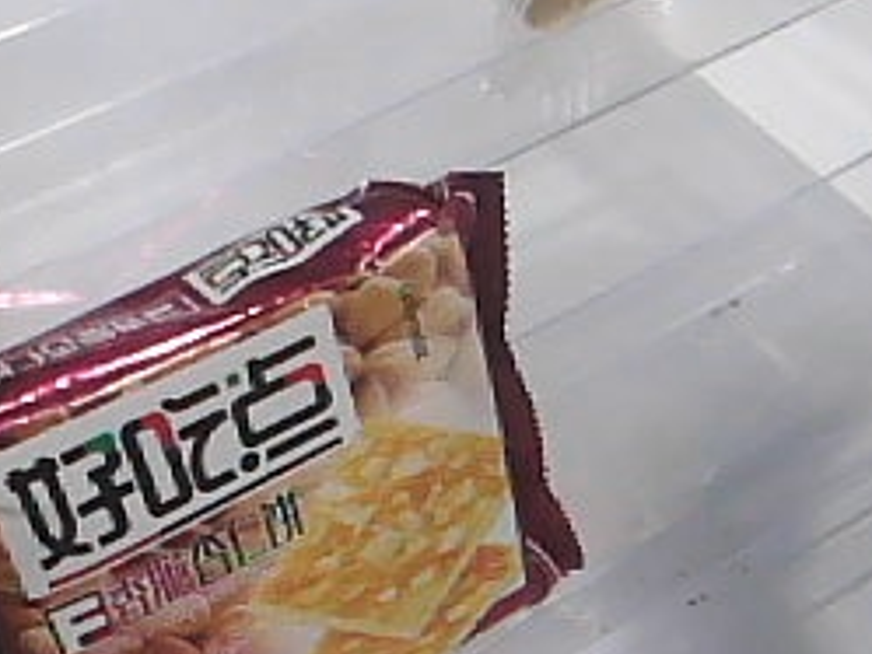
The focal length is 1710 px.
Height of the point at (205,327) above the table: 12.6 cm.
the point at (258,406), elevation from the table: 11.1 cm.
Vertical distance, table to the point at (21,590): 9.5 cm.
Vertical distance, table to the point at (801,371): 0.0 cm.
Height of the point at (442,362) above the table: 9.9 cm.
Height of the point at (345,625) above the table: 4.5 cm.
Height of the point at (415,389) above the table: 9.6 cm.
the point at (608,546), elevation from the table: 0.0 cm.
